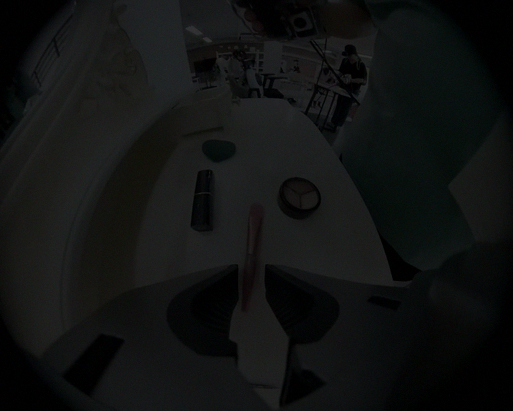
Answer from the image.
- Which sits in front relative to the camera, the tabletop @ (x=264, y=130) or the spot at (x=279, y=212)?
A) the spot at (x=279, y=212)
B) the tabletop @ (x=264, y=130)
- A)
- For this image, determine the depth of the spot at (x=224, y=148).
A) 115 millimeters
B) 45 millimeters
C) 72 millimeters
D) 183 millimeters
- D)
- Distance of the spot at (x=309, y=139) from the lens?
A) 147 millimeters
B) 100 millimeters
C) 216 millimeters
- C)
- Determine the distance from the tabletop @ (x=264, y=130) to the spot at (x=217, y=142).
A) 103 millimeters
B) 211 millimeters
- A)
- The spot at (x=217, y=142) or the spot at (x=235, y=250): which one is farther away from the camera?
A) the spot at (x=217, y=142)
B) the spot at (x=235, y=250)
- A)
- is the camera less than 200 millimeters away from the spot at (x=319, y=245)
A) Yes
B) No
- A)
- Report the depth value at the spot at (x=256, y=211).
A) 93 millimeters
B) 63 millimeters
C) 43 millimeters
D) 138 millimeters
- D)
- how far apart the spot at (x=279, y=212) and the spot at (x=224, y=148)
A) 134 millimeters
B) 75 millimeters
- A)
